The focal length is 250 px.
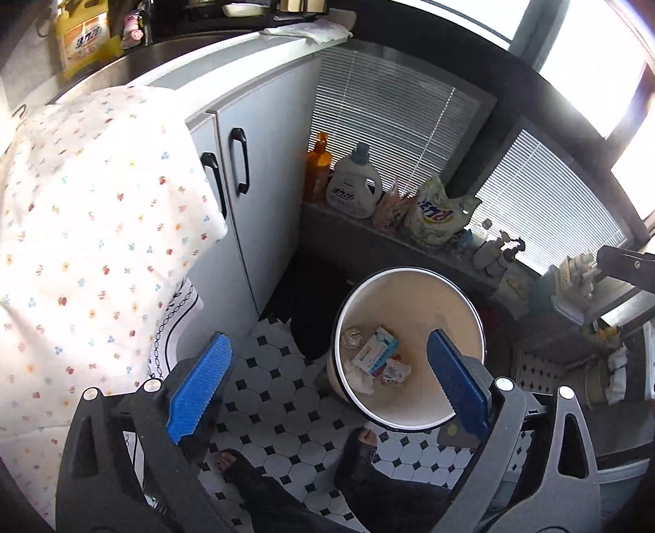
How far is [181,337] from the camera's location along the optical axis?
36.3 cm

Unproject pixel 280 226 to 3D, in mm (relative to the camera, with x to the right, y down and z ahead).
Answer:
(-132, -110, 694)

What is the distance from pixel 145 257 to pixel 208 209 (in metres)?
0.084

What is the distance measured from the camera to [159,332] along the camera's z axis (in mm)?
268

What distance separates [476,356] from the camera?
328mm

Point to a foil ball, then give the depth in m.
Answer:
[352, 338], 0.532 m

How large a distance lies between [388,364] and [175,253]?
1.519 ft

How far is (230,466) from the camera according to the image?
0.649m

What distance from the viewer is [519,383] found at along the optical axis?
3.200 feet

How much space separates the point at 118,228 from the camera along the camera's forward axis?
142 mm

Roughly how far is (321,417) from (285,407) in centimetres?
14.0

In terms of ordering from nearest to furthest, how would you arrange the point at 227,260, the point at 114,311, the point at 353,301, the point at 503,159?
the point at 114,311
the point at 353,301
the point at 227,260
the point at 503,159

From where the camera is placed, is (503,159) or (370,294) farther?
(503,159)

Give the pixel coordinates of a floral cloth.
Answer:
(81, 230)

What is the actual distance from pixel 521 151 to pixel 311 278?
0.937 m

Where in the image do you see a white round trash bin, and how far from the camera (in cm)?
(435,296), 39.1 cm

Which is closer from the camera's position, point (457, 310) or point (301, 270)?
point (457, 310)

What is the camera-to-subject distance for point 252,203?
448 millimetres

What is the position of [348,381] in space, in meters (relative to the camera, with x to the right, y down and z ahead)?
(0.043, 0.235, 0.477)

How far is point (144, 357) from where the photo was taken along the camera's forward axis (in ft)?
0.644
